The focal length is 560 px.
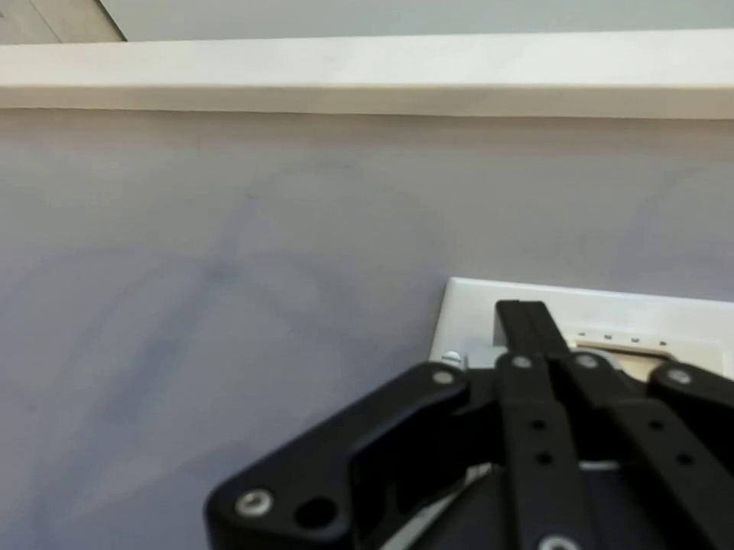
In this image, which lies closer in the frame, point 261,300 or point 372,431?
point 372,431

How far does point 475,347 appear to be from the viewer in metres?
0.175

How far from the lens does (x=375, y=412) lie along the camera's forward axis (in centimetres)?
10.8

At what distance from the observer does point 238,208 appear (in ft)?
0.798

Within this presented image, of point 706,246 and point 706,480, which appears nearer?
point 706,480

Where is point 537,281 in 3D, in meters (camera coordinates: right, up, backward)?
(0.059, -0.002, -0.189)

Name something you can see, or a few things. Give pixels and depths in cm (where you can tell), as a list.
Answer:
- cream rocker (638, 367)
- switch plate (661, 309): 17.1 cm

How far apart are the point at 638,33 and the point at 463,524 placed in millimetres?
236

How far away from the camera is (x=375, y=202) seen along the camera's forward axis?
0.746 feet

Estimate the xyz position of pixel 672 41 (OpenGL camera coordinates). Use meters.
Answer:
(0.129, 0.099, -0.227)

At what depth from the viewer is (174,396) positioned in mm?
197

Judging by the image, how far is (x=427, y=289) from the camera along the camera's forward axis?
197 millimetres

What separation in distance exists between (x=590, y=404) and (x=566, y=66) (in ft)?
0.571

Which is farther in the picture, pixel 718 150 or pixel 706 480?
pixel 718 150

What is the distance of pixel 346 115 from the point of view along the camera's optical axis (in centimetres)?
26.2

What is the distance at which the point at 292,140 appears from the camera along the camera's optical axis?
0.261m

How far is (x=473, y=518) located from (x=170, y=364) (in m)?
0.148

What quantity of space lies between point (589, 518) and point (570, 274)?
12.7 cm
